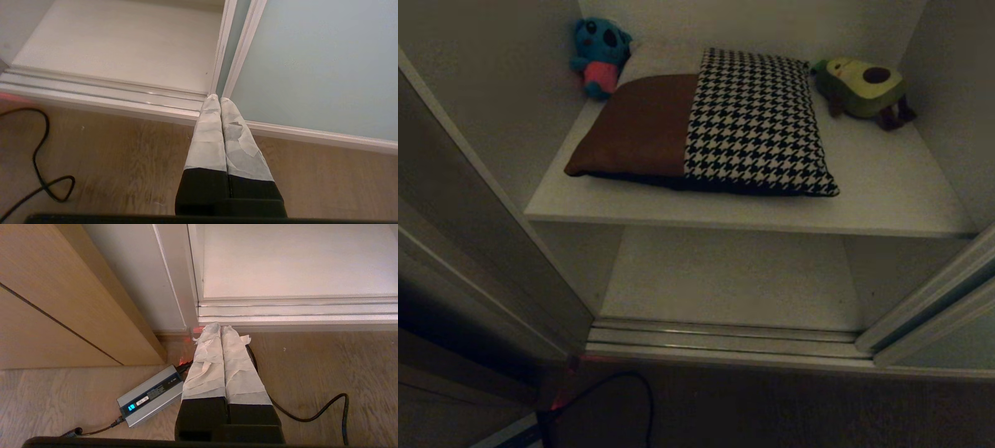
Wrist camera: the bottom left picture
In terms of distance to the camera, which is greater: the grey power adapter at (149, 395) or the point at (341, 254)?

That would be the point at (341, 254).

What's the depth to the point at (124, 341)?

It's 54.9 centimeters away.

